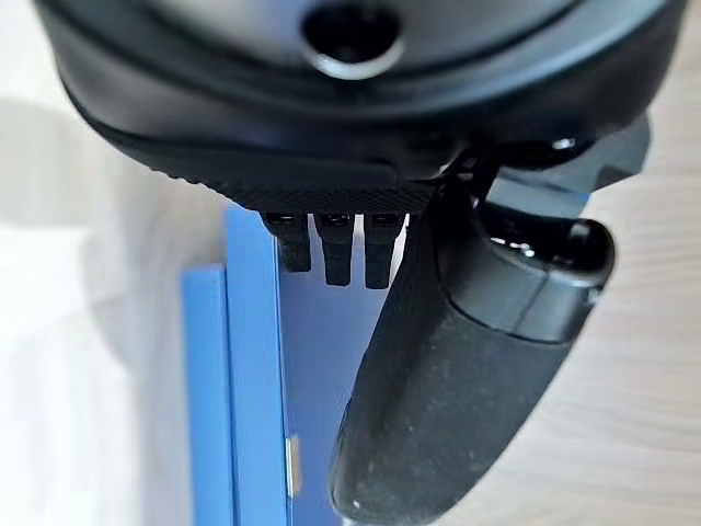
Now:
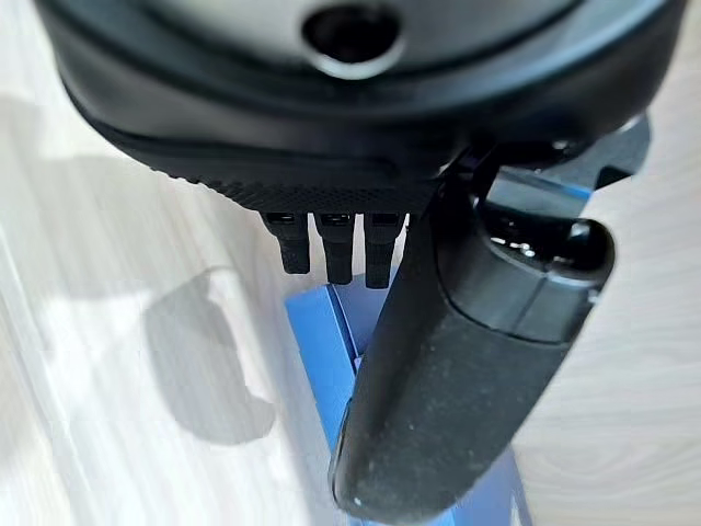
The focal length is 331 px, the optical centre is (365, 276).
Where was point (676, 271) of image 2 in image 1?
hidden
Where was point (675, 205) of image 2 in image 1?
hidden
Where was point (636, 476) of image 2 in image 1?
out of view
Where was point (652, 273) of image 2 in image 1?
hidden
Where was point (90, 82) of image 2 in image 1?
on the gripper
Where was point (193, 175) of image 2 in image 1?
on the gripper
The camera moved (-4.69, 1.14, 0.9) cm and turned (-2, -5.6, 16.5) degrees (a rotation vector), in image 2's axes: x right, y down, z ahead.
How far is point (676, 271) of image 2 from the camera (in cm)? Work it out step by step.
Same point in image 1: hidden, so can't triangulate
Estimated depth ~ 34.2 cm
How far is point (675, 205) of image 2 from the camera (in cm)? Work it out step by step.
Same point in image 1: hidden, so can't triangulate
Estimated depth ~ 33.7 cm
